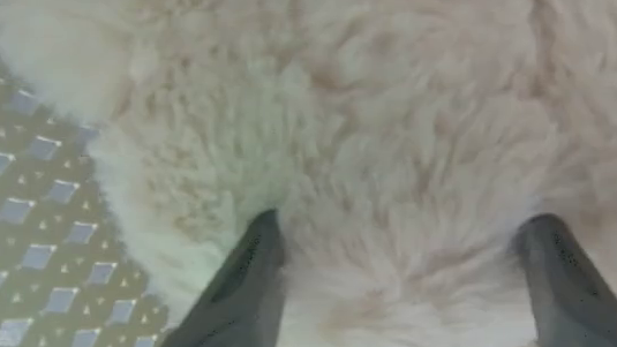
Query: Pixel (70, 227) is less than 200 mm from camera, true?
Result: yes
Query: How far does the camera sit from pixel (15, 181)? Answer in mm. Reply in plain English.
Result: That's 153 mm.
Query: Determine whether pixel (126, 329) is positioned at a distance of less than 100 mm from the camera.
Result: no
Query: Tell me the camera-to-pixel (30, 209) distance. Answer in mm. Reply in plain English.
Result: I'd say 155 mm.
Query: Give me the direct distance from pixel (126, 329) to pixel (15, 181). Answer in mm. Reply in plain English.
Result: Straight line: 48 mm.
